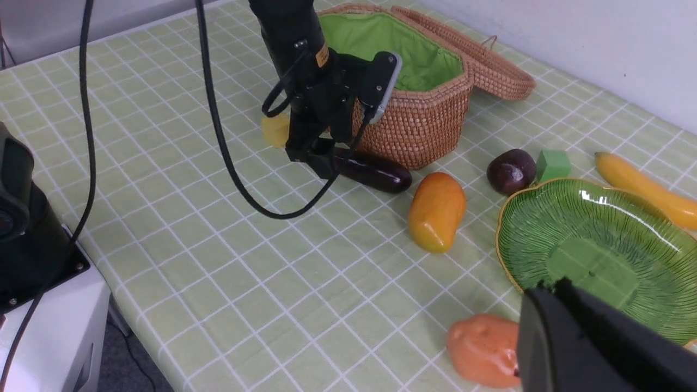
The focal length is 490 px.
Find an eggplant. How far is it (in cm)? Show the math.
Location: (512, 170)
Edge pixels: (503, 154), (520, 189)
Size in the image = √((520 − 503)² + (189 − 154)²) = 39 px
Actual size ≈ 5.3 cm
Distance = focal length × actual size ÷ size in the image = 490 × 5.3 ÷ 39 = 66.6 cm
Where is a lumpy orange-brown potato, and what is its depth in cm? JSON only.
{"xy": [482, 336], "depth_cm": 47.3}
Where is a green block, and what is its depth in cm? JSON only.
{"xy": [552, 161], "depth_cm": 69.3}
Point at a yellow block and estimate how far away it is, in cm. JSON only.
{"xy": [274, 126], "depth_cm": 71.9}
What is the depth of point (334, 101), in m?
0.52
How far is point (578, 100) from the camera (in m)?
0.86
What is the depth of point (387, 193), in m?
0.68
